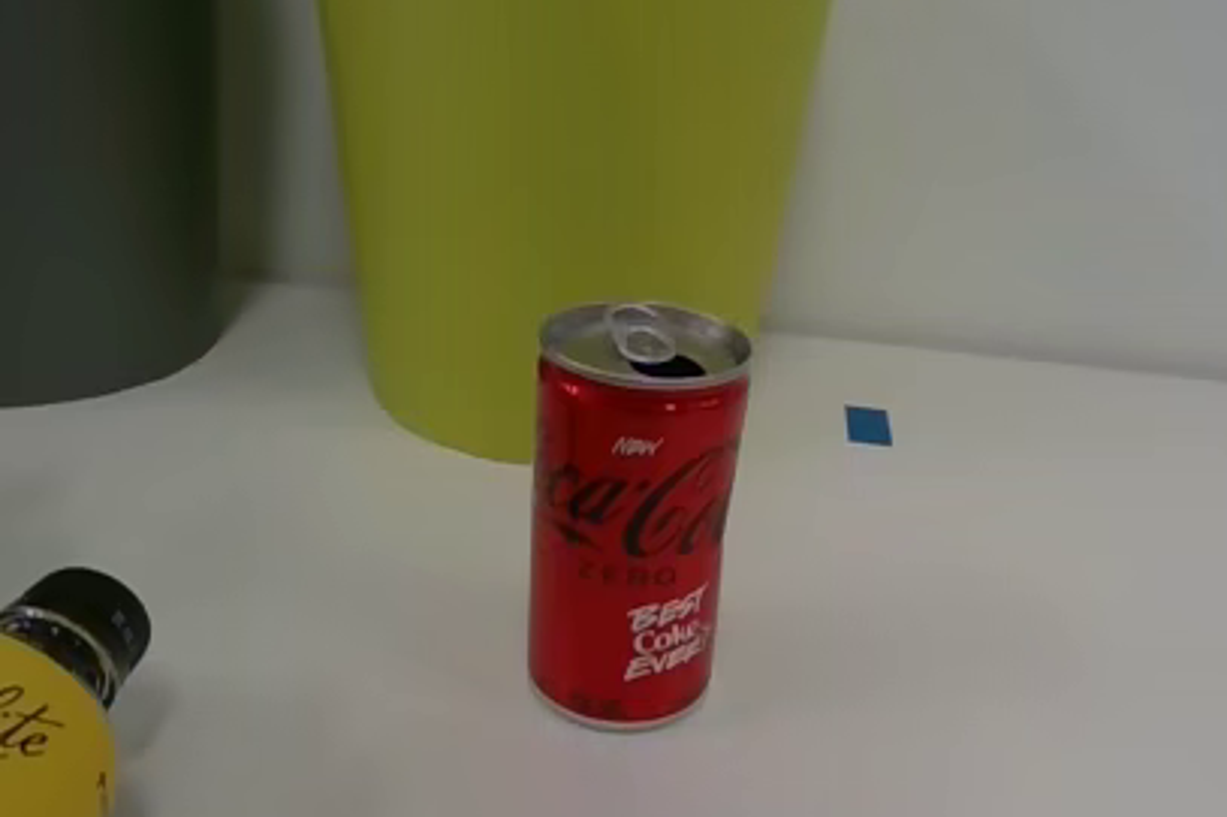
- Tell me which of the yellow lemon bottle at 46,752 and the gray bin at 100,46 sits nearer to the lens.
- The yellow lemon bottle
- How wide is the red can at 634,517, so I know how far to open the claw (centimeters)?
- 4.9 cm
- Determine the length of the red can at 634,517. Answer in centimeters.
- 11.2 cm
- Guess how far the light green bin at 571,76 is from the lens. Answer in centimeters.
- 36.9 cm
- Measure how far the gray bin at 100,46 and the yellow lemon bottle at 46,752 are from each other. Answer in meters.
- 0.285 m
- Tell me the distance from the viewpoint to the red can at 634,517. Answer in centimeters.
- 28.5 cm
